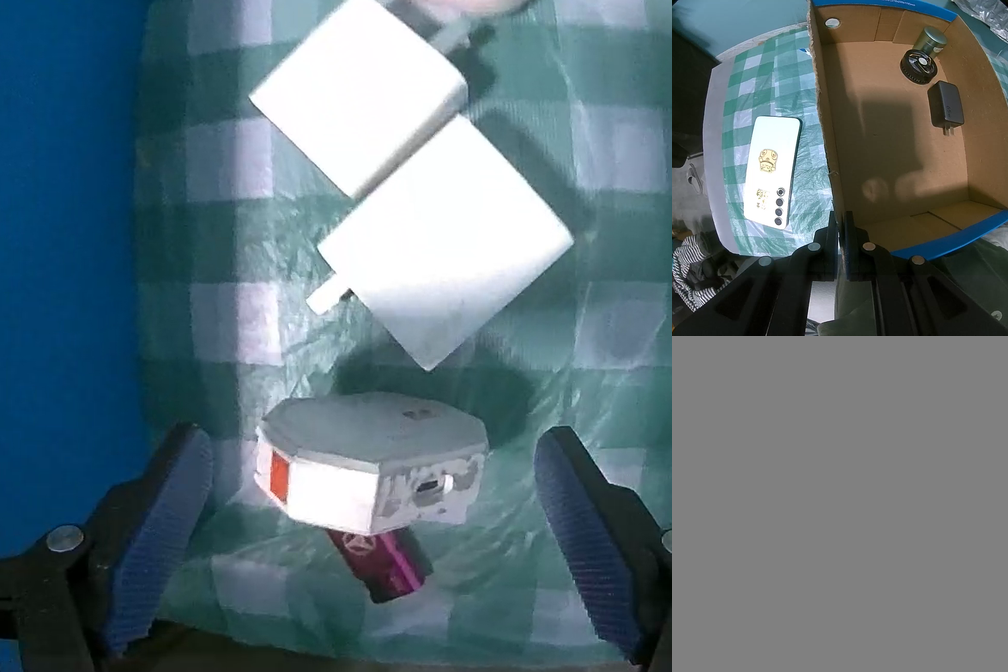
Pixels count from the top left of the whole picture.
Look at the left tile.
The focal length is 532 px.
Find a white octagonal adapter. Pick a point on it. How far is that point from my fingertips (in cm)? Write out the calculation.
Where the fingertips would meet: pixel (376, 443), depth: about 12.9 cm
White octagonal adapter: pixel (369, 473), depth: about 11.9 cm
Ahead = object depth - fingertip depth = 11.9 - 12.9 = -1.0 cm
Right of the fingertips: about -0.2 cm
Down from the fingertips: about 0.5 cm
Total distance = sqrt(ahead^2 + right^2 + down^2) = sqrt((-1.0)^2 + (-0.2)^2 + 0.5^2) = 1.1 cm
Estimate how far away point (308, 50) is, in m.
0.152
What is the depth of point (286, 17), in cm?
17.8
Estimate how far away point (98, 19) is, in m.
0.157
